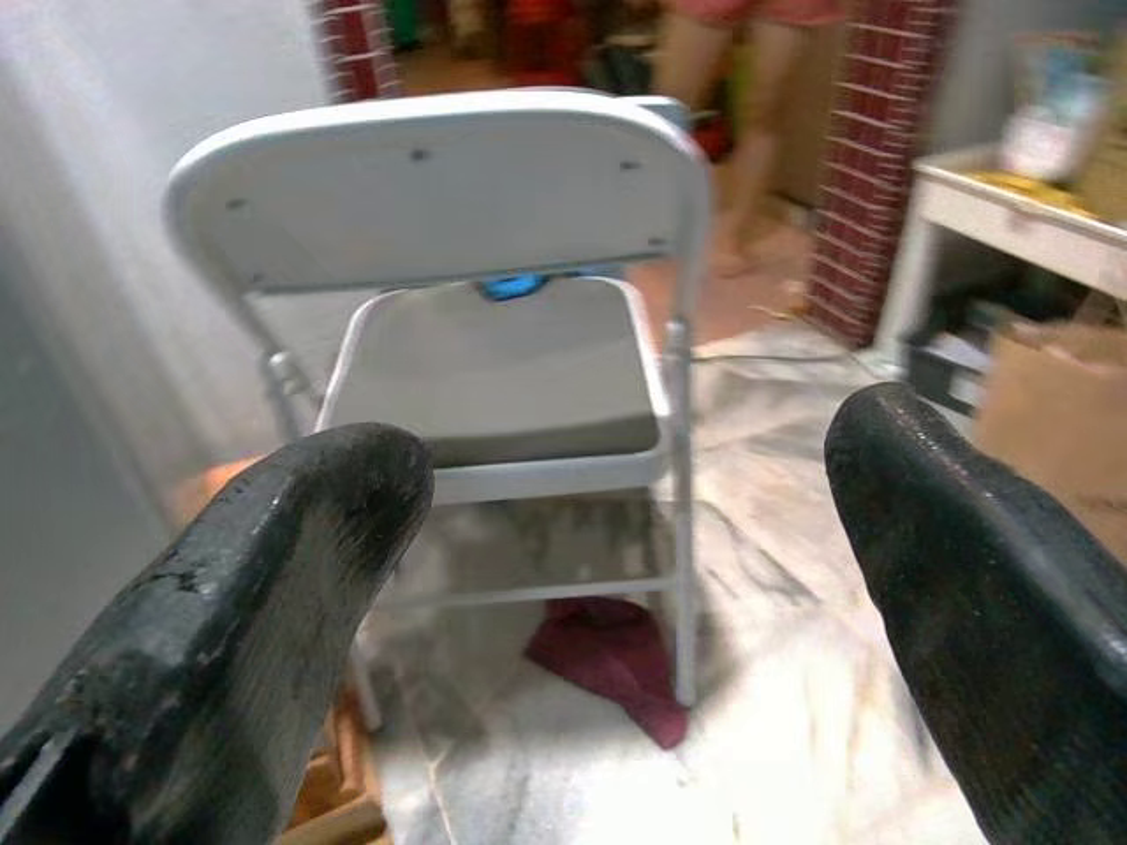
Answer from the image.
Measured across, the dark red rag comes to 13.0 cm.
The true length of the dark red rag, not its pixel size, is 21.6 cm.
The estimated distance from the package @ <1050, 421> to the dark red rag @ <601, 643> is 64.6 cm.
